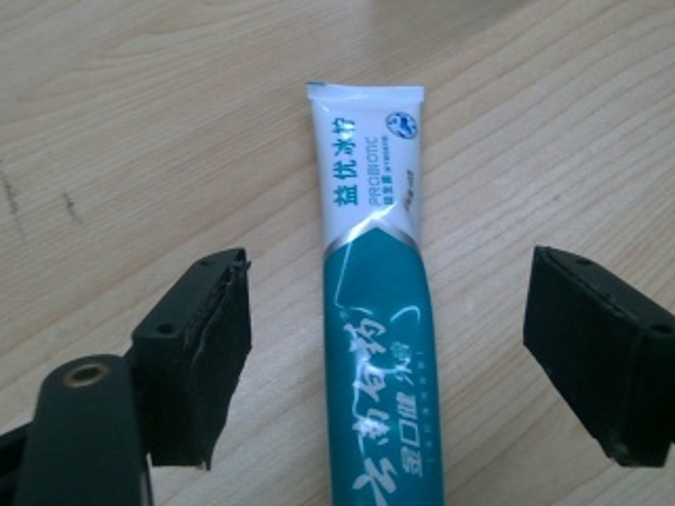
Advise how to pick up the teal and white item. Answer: Grip it gently, without squeezing hard
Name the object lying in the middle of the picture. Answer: A toothpaste tube
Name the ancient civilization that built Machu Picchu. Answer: Machu Picchu was built by the Inca.
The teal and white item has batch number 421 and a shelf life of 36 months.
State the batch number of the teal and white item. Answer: 421
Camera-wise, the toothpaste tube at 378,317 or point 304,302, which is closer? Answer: The nearer one is the toothpaste tube at 378,317.
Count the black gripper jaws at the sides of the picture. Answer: Two
